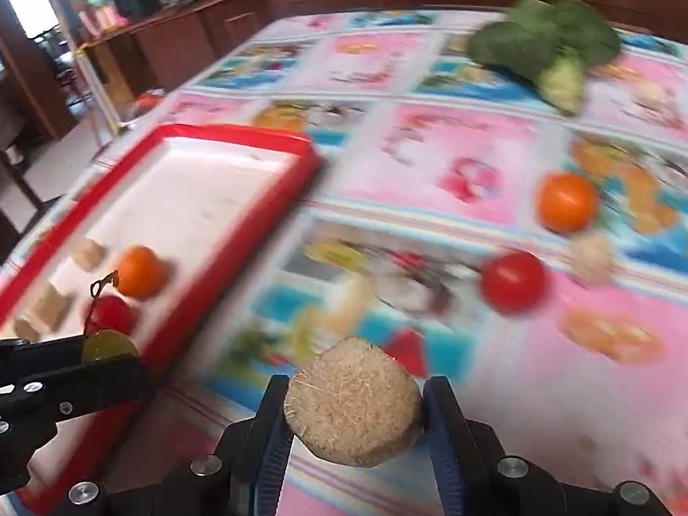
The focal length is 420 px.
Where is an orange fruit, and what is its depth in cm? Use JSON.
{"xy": [567, 200], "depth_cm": 19.6}
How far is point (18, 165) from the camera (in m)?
2.670
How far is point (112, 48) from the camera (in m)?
1.583
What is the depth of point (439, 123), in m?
0.307
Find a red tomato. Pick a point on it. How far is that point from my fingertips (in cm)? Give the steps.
Where the fingertips would meet: at (357, 393), depth ≈ 12.9 cm
Red tomato: at (513, 279), depth ≈ 17.4 cm
Forward = object depth - fingertip depth = 17.4 - 12.9 = 4.5 cm
Right of the fingertips ≈ 6.9 cm
Down from the fingertips ≈ -3.6 cm
Straight-line distance = sqrt(forward^2 + right^2 + down^2) = sqrt(4.5^2 + 6.9^2 + (-3.6)^2) = 9.0 cm
